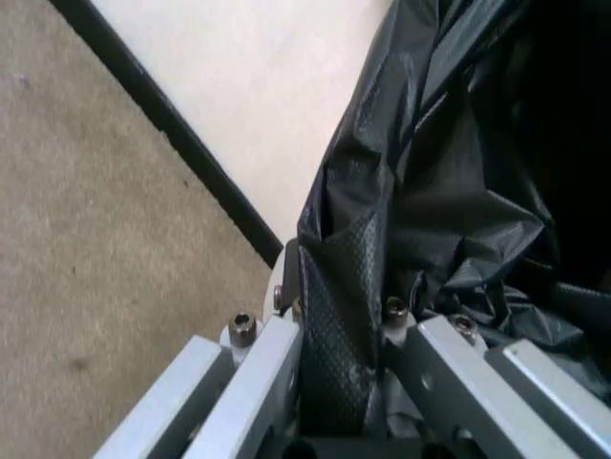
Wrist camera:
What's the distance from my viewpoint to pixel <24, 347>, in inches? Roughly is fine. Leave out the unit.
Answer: 13
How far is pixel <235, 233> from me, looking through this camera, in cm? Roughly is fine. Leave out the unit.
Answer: 61
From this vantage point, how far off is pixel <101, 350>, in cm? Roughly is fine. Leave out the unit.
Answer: 38
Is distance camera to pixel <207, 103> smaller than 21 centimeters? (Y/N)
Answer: N.
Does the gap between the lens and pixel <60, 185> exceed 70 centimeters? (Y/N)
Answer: N.
